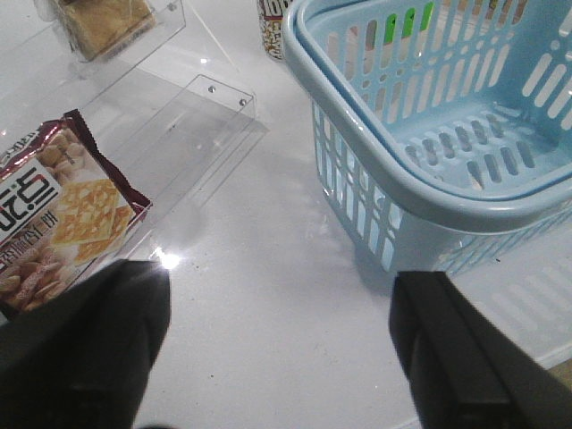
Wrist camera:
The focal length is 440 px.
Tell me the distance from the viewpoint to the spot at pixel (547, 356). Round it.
~35 centimetres
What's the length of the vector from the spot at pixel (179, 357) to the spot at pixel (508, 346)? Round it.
~33 centimetres
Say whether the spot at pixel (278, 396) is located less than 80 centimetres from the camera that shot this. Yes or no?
yes
